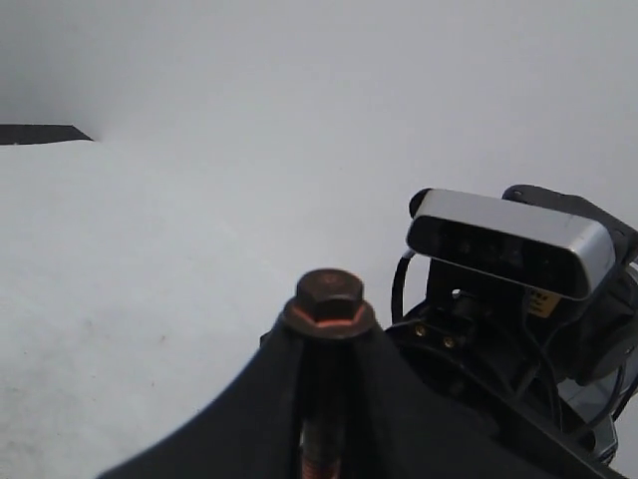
How much is the width of the rusty hex-head bolt? Reply in plain English.
Answer:
Roughly 1.4 centimeters.
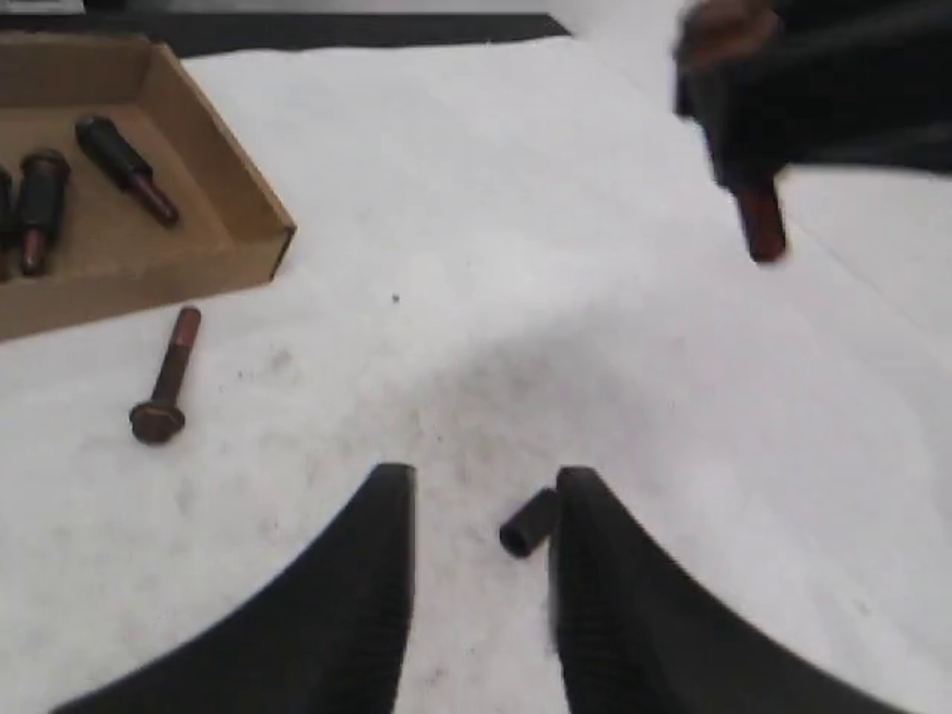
How much is the width of the rust-red hex-head metal bolt at pixel (x=100, y=140)? Reply in plain English.
Answer:
Roughly 1.8 centimeters.
